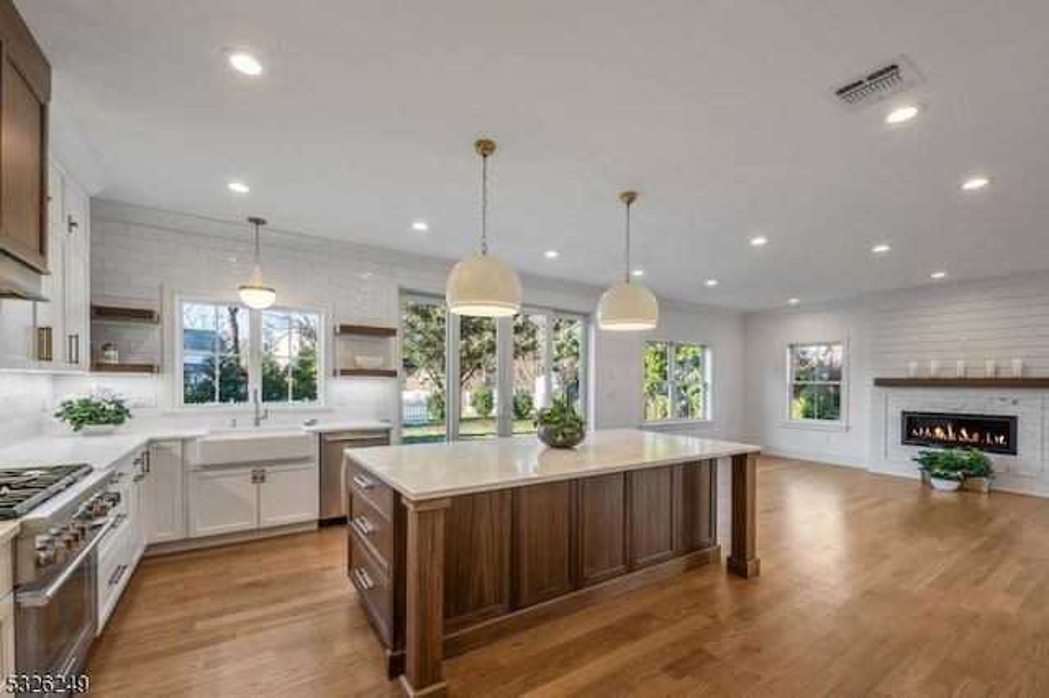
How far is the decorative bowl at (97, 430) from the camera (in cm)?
344.1
